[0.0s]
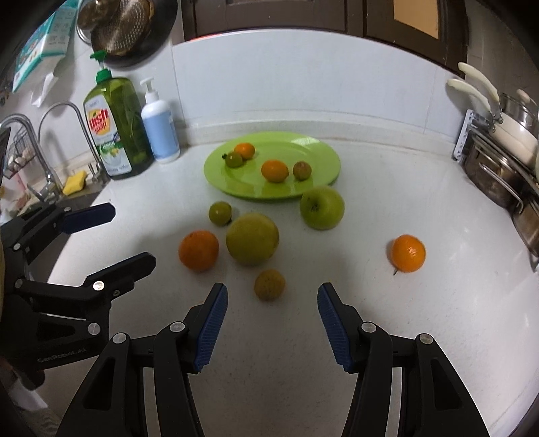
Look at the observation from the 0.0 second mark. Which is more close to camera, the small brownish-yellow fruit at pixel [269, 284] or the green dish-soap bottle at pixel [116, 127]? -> the small brownish-yellow fruit
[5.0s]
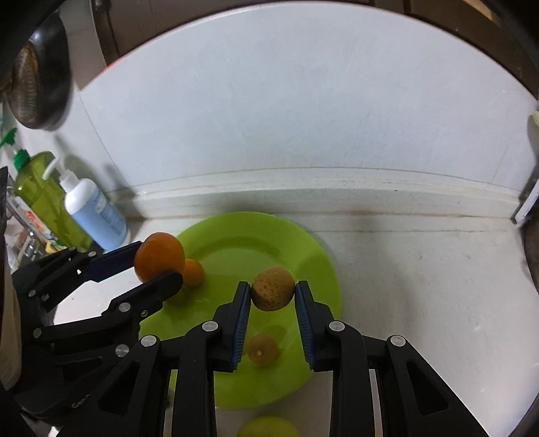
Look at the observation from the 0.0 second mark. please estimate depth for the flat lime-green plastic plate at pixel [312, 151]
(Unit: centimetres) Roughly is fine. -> 34 centimetres
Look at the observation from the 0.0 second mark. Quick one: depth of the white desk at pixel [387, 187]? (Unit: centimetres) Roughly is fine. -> 29 centimetres
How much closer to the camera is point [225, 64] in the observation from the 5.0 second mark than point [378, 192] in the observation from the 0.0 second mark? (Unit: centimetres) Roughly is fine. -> 14 centimetres
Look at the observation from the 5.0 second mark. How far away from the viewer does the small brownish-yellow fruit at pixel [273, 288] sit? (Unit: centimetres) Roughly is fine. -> 11 centimetres
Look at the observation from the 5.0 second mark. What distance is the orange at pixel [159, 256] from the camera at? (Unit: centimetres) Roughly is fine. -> 13 centimetres
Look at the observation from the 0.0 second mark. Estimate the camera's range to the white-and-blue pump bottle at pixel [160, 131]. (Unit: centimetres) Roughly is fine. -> 32 centimetres
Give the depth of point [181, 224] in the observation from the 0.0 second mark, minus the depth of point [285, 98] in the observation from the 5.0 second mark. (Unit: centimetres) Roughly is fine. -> 8 centimetres
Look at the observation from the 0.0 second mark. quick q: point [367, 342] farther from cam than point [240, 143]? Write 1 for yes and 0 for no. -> 0
